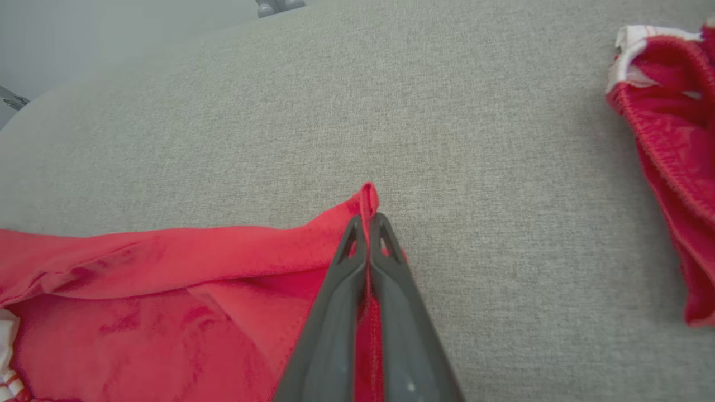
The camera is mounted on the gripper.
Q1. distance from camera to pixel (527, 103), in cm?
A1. 16.5 centimetres

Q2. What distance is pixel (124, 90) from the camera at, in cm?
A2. 31.2 centimetres

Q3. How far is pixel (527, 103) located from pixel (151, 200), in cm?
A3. 27.8 centimetres

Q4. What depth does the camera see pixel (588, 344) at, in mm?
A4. 115 millimetres

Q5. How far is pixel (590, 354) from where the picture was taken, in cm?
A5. 11.3 centimetres

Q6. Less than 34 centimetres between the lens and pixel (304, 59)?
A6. Yes

